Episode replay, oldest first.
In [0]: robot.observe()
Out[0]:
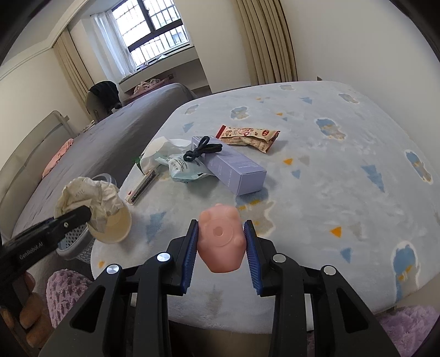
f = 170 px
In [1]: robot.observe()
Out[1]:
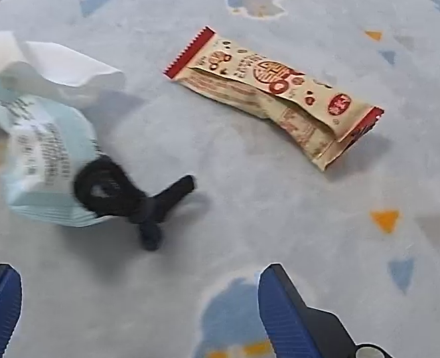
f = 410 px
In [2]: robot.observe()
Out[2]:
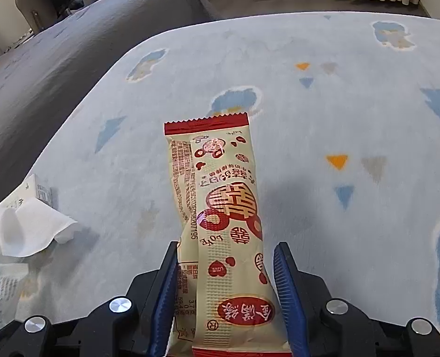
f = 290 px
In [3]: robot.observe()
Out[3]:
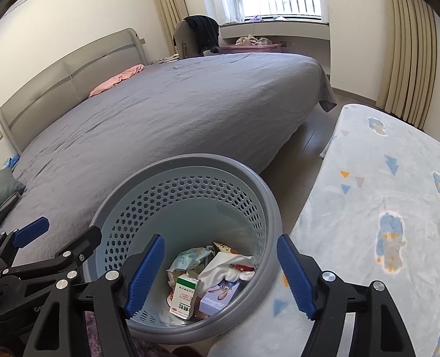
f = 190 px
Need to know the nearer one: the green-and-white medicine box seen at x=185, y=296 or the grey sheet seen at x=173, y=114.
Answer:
green-and-white medicine box
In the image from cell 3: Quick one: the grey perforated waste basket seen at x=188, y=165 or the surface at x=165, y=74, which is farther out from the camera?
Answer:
surface at x=165, y=74
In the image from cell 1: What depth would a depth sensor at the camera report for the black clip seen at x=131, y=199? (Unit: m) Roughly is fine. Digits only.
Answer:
0.16
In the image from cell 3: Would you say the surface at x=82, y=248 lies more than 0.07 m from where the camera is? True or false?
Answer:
true
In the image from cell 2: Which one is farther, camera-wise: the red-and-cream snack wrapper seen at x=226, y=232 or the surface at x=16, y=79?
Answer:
surface at x=16, y=79
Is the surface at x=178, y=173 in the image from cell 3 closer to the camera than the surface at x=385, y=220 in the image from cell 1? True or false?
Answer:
false
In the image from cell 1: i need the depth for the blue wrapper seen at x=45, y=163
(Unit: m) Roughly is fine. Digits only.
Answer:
0.16
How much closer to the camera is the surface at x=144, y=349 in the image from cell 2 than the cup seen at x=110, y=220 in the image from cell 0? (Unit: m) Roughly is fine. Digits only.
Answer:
0.11
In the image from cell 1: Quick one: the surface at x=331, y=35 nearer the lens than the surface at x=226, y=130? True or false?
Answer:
false
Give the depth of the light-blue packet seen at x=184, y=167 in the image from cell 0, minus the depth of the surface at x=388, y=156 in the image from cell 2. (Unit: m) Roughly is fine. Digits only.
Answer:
0.06
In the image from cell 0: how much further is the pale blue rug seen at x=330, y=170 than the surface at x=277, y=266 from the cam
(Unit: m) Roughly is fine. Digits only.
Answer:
0.14
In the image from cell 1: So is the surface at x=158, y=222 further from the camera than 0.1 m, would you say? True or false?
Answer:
true
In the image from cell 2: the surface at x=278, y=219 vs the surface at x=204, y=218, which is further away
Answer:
surface at x=278, y=219
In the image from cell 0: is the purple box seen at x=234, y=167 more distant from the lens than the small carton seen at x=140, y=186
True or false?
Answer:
false
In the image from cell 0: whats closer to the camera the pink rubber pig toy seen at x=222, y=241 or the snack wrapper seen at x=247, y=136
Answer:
pink rubber pig toy
